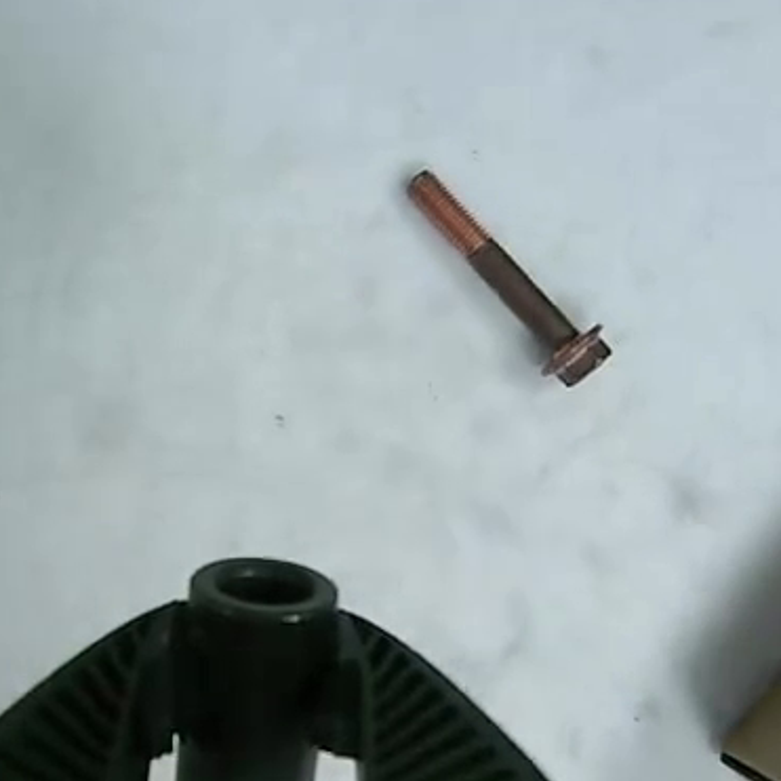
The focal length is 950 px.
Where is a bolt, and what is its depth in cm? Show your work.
Location: (579, 352)
Opposite edges: (416, 205), (593, 370)
Size in the image = sqrt((593 - 416)**2 + (370 - 205)**2) = 242 px
Actual size ~ 6.6 cm
Depth = focal length * actual size / size in the image = 950 * 6.6 / 242 = 25.9 cm
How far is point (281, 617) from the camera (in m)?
0.116
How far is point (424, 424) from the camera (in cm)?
26.3
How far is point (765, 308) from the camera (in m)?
0.260
